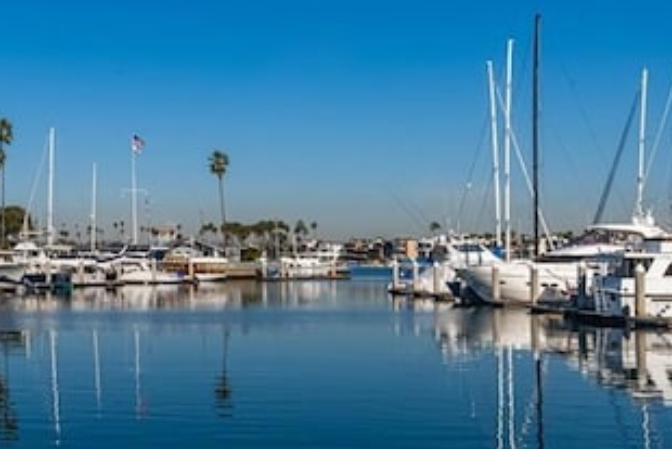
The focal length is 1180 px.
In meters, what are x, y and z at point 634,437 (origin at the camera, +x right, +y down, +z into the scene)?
(6.61, 4.75, 26.99)

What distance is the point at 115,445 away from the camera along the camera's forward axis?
24.3 metres

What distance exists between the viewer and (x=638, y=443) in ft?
85.5

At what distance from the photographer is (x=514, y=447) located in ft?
82.6

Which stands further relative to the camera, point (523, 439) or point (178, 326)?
point (178, 326)

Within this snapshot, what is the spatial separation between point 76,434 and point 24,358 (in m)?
17.8

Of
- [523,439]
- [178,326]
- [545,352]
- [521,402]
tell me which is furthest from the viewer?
[178,326]

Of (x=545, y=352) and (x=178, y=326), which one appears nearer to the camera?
(x=545, y=352)

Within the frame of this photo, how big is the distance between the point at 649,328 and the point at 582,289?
964cm

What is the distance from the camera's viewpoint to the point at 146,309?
77857 millimetres

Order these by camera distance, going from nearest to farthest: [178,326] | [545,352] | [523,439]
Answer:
[523,439] → [545,352] → [178,326]

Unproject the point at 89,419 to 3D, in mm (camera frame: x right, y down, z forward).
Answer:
(-5914, 4697, 27982)

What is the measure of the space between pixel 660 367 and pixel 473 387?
9.98 meters

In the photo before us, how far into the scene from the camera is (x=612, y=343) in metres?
52.3

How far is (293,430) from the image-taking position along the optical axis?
1053 inches

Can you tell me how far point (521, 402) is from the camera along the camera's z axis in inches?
1283

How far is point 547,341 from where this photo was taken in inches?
2101

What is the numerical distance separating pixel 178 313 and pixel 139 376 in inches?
1435

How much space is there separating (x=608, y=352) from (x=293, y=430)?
80.3 ft

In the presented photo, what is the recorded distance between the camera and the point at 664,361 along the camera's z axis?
148 ft

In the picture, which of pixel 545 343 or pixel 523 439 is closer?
pixel 523 439

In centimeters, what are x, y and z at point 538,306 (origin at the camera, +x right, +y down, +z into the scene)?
(1258, 517, 7520)

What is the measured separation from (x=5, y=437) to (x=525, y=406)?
45.2 ft
